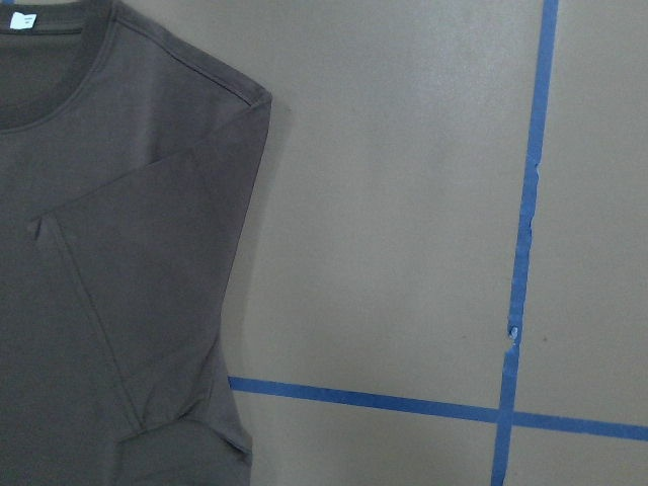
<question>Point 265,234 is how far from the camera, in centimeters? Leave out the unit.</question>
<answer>34.4</answer>
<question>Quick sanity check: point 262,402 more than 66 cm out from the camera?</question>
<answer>no</answer>
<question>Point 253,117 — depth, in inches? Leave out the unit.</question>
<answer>13.6</answer>
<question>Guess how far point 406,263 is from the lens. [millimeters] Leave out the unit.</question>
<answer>335</answer>
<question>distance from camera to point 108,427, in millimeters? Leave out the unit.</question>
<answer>348</answer>
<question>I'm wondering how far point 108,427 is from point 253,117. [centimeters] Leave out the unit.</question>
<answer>25.4</answer>
